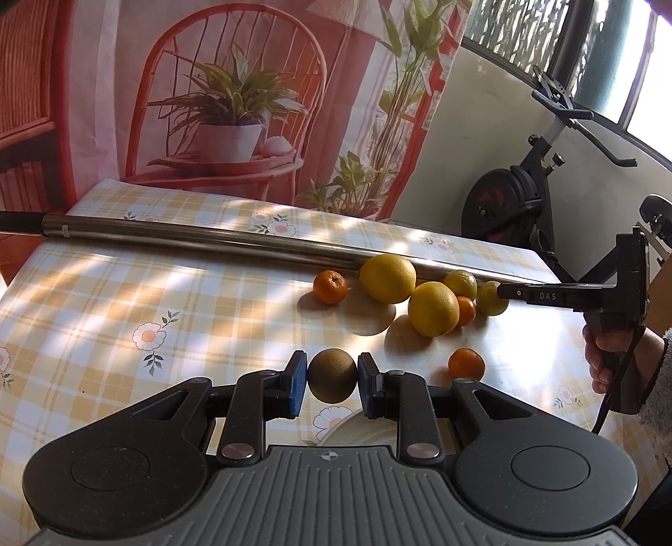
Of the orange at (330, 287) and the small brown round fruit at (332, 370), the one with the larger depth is the orange.
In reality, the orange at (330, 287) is 3.4 cm wide.
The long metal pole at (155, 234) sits 30.6 cm from the camera.
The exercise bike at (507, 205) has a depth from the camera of 114.1 cm.
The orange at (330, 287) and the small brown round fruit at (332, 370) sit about 17.9 cm from each other.
